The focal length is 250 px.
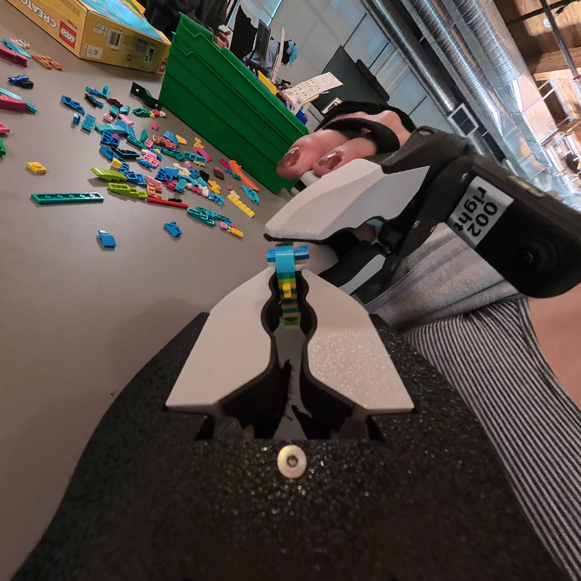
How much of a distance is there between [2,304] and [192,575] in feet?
0.57

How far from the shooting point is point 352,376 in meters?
0.07

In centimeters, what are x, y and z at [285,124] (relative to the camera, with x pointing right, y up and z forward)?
(-0.9, 30.6, 45.5)

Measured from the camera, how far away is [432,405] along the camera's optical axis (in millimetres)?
64

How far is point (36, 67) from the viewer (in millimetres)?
277

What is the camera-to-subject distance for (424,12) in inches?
146.65

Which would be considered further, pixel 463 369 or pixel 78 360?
pixel 463 369

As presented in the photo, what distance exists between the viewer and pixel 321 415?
7.3cm

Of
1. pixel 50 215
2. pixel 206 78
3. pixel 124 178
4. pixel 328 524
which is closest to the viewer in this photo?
pixel 328 524

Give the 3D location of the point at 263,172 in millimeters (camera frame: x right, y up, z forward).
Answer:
(-57, 247, 514)

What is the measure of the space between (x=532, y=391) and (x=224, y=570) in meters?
0.25

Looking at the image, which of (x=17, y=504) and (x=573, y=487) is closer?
(x=17, y=504)

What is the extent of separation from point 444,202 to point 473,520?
17.1 cm

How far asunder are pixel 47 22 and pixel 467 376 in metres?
0.66

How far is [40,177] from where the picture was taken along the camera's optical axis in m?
0.20

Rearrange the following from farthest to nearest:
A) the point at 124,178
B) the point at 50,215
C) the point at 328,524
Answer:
the point at 124,178 > the point at 50,215 > the point at 328,524

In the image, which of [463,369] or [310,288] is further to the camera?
[463,369]

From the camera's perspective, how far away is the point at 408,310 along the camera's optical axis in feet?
1.03

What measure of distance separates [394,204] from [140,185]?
10.55 inches

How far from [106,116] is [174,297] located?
0.27m

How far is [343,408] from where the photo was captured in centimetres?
6.6

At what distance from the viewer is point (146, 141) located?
1.066ft

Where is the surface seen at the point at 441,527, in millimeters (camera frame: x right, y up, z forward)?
(25, -40, 42)
